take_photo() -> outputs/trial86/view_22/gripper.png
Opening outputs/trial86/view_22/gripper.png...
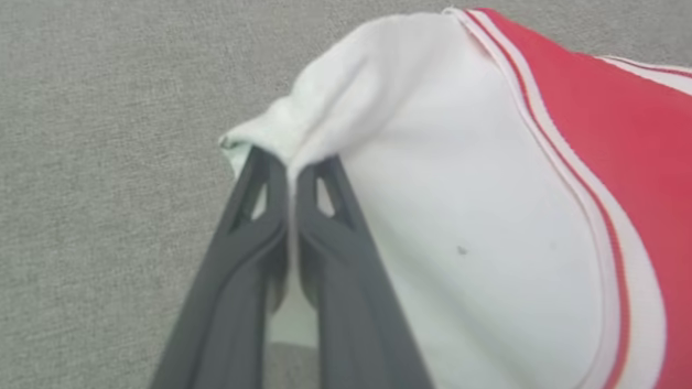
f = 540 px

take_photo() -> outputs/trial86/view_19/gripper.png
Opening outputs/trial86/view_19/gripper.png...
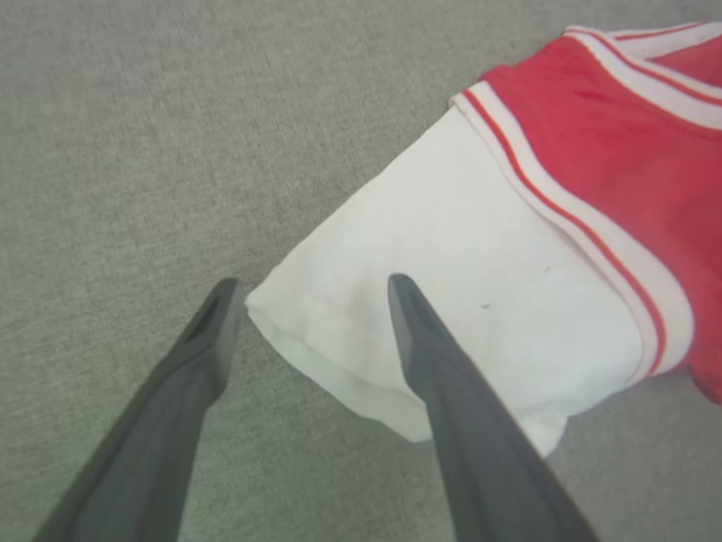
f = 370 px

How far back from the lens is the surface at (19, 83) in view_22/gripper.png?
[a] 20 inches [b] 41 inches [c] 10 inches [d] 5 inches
[c] 10 inches
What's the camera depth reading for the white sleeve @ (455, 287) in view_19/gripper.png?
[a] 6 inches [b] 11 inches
[a] 6 inches
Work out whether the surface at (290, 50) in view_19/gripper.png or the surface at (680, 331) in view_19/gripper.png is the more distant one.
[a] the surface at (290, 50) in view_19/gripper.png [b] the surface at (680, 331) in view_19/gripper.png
[a] the surface at (290, 50) in view_19/gripper.png
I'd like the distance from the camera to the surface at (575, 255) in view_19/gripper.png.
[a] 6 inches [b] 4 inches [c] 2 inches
[a] 6 inches
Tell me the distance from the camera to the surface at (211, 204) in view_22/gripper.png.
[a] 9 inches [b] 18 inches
[a] 9 inches
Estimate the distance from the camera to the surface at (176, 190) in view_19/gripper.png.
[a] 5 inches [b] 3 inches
[a] 5 inches
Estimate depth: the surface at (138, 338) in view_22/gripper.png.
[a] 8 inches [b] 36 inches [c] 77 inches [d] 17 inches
[a] 8 inches
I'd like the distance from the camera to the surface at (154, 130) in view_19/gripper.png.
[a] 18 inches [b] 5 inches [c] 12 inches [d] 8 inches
[b] 5 inches
